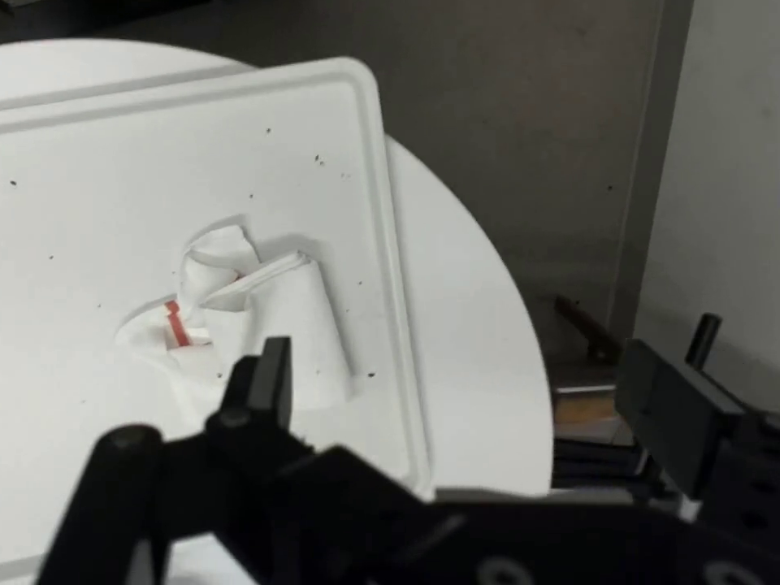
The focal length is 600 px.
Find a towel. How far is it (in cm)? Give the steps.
Location: (247, 301)
Edges: (137, 354), (329, 303)
Size in the image = sqrt((329 - 137)^2 + (354 - 303)^2) = 199 px
True size: about 19.0 cm
Distance from the camera = focal length * true size / size in the image = 600 * 19.0 / 199 = 57.3 cm
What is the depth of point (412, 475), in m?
0.648
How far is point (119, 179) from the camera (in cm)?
53.3
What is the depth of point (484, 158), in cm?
134.4
